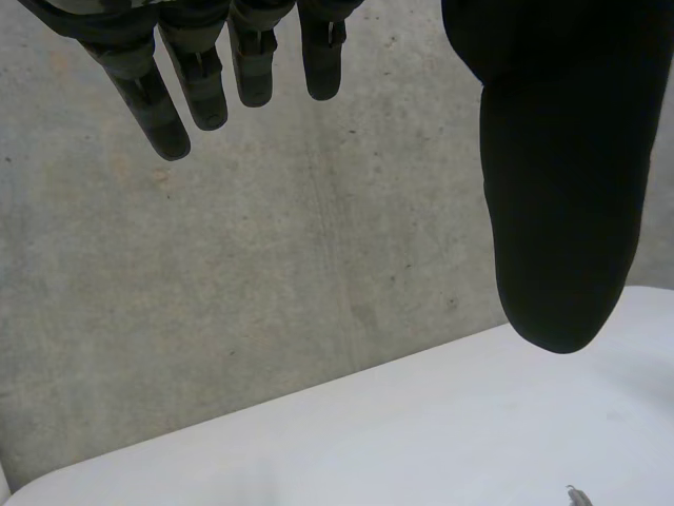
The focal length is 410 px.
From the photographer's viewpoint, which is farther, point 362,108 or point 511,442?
point 362,108

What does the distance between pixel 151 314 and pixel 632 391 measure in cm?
68.7

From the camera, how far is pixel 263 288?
0.703 metres

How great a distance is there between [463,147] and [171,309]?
59.9cm

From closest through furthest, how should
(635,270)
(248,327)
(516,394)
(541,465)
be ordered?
(541,465) → (516,394) → (248,327) → (635,270)

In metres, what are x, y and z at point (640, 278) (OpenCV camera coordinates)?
(0.693, 0.051, 0.937)

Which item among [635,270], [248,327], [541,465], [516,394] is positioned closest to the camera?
[541,465]

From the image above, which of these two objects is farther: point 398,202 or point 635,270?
point 635,270

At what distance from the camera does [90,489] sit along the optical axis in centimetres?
55.7

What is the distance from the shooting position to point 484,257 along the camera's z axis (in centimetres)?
81.9

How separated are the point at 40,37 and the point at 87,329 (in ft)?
1.407

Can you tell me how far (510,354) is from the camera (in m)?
0.693

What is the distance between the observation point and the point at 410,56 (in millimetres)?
741

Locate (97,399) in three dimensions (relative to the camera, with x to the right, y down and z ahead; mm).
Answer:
(-377, 223, 642)

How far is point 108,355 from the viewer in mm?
642

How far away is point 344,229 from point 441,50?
0.378 metres

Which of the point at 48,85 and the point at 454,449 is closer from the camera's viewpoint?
the point at 454,449

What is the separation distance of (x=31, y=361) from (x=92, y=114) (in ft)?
1.246

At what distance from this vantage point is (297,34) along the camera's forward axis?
2.247 ft

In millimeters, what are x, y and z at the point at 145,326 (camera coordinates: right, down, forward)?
(-305, 111, 654)

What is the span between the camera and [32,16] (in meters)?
0.582

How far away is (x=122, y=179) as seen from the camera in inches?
24.73

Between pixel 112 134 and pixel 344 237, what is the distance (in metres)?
0.401
